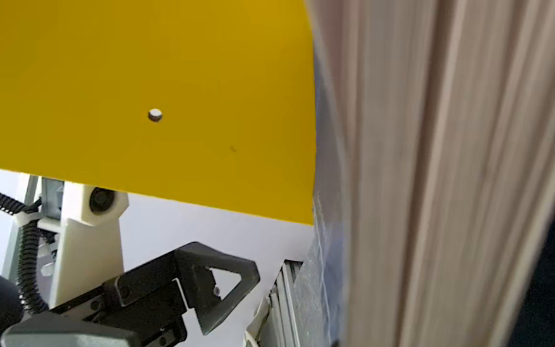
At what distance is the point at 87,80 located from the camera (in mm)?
200

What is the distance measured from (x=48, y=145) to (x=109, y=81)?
0.035 meters

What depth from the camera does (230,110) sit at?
0.217 m

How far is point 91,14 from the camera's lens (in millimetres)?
193

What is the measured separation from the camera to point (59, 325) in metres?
0.278

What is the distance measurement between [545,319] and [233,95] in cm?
16.2

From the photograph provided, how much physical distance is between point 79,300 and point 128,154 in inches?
6.38

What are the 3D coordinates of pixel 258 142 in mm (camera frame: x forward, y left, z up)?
(225, 7, 16)

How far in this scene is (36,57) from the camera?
0.638 ft

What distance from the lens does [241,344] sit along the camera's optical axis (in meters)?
0.887

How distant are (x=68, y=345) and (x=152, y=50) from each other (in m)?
0.162

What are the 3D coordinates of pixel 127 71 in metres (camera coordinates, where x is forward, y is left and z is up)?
(0.202, 0.063, 0.044)

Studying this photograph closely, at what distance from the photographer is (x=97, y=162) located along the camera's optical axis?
0.212m

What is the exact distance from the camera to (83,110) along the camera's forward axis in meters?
0.204

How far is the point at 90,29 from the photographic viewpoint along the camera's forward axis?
194 millimetres

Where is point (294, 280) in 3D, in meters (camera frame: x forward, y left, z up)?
(0.744, -0.037, -0.164)
